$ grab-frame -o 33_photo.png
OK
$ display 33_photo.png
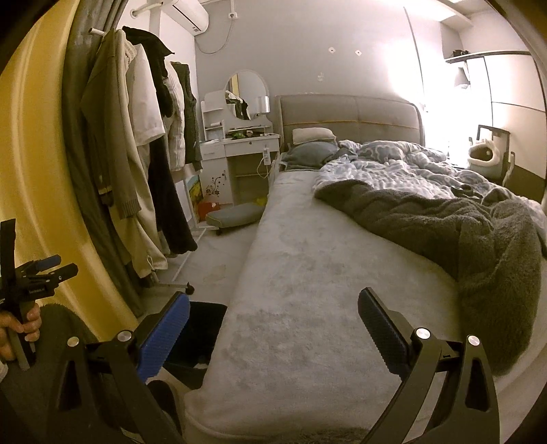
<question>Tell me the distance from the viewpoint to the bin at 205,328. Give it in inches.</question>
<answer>23.2 inches</answer>
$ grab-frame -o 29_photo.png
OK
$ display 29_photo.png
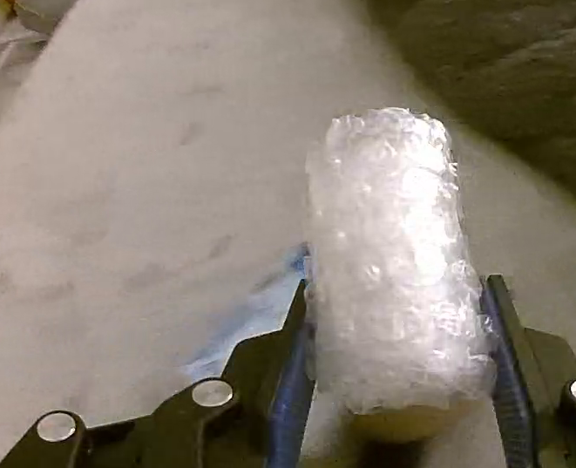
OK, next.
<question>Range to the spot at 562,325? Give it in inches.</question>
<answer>6.8 inches</answer>
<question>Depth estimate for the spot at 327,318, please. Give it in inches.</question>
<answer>4.1 inches</answer>
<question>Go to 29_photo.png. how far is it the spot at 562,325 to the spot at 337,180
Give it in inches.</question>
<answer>4.5 inches</answer>
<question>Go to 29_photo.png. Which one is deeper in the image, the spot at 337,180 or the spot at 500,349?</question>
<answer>The spot at 337,180</answer>
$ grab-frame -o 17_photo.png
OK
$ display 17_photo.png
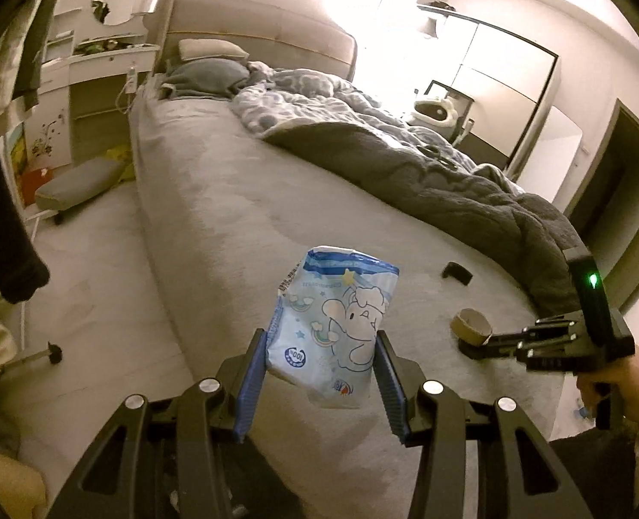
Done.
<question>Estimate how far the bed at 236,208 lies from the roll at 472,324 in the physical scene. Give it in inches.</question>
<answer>13.1 inches</answer>
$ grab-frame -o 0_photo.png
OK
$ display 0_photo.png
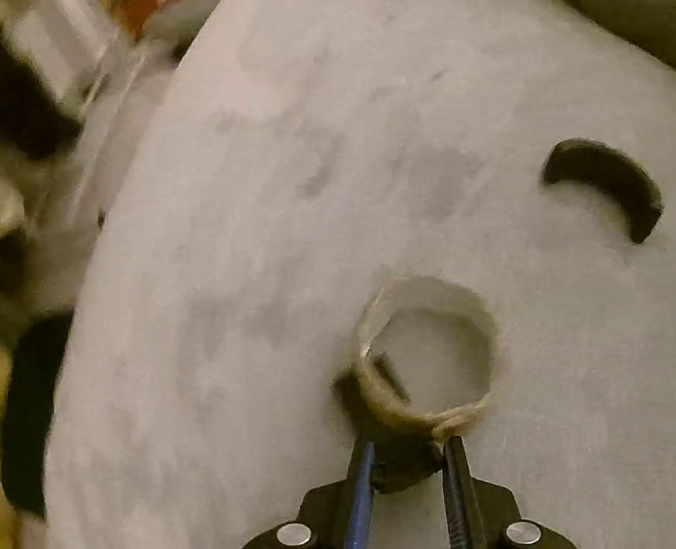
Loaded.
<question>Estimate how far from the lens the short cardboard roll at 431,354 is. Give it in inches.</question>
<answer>5.7 inches</answer>
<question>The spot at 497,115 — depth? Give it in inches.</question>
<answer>7.6 inches</answer>
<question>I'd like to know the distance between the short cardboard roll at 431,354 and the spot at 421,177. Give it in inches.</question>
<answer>3.1 inches</answer>
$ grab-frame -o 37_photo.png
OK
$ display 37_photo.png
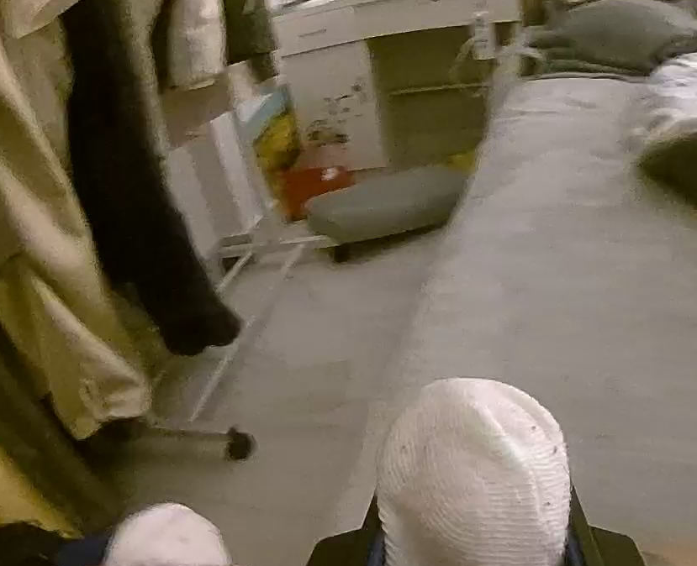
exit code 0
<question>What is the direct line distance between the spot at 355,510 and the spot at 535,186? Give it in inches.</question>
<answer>14.9 inches</answer>
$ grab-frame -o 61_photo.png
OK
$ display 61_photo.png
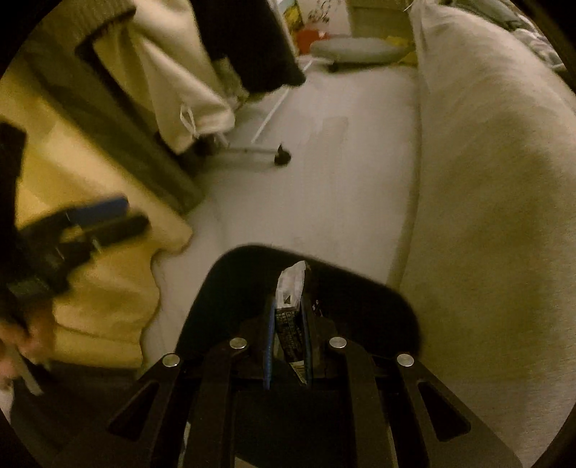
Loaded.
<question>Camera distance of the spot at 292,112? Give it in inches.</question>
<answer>28.1 inches</answer>
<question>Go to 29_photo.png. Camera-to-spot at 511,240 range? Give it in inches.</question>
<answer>7.9 inches</answer>
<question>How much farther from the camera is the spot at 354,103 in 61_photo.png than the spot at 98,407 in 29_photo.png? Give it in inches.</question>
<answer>18.8 inches</answer>
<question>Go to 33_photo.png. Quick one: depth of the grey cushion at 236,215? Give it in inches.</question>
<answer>63.8 inches</answer>
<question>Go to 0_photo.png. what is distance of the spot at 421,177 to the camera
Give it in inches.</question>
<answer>7.2 inches</answer>
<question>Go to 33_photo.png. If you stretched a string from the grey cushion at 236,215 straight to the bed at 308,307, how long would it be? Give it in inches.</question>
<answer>53.7 inches</answer>
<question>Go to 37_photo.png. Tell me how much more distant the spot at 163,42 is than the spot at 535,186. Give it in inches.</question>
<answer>16.5 inches</answer>
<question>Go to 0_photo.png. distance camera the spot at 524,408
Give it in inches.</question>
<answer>5.0 inches</answer>
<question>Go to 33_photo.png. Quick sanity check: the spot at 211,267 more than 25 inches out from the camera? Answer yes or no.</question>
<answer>Yes</answer>
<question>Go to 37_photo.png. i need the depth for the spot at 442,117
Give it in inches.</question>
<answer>67.1 inches</answer>
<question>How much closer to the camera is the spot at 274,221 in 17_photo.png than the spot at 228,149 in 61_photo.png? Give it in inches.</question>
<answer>11.8 inches</answer>
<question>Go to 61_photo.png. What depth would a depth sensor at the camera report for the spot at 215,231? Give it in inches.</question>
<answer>23.6 inches</answer>
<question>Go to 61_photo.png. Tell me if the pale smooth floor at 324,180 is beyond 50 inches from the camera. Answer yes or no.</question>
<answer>No</answer>
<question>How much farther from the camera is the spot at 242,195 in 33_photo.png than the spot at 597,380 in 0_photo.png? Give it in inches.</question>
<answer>76.4 inches</answer>
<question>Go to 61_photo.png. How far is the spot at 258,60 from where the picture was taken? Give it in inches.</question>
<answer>11.0 inches</answer>
